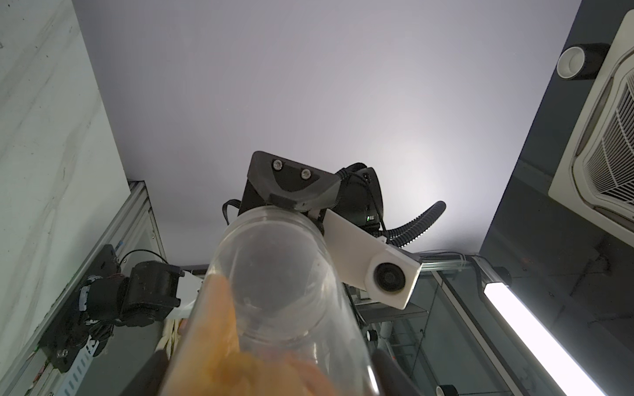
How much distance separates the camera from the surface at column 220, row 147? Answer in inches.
26.5 in
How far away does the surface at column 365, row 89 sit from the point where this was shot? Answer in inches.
26.3 in
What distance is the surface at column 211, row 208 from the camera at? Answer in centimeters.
75.3 cm
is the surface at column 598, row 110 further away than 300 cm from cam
No
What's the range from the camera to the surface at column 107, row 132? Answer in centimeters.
53.0 cm
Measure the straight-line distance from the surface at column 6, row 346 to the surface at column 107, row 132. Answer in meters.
0.378 m
